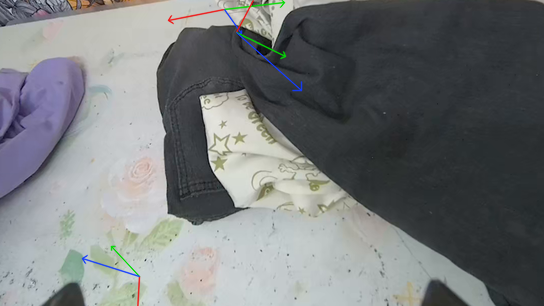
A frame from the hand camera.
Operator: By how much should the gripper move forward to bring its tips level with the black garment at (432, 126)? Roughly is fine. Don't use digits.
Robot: One hundred seventy-seven millimetres.
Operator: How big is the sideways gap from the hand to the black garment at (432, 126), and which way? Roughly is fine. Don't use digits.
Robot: One hundred fifty millimetres right.
